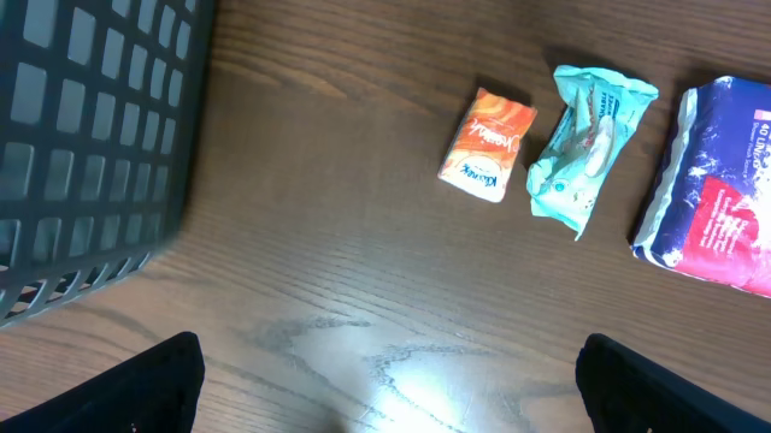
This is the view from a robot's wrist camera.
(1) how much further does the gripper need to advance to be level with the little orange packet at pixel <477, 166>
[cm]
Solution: 20 centimetres
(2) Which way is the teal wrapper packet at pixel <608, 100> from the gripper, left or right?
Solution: Right
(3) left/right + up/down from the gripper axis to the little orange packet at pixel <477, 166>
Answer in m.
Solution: 0.07 metres right and 0.02 metres down
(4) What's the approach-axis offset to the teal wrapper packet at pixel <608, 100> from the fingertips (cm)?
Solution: 21 centimetres
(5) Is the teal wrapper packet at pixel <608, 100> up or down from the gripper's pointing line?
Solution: Up
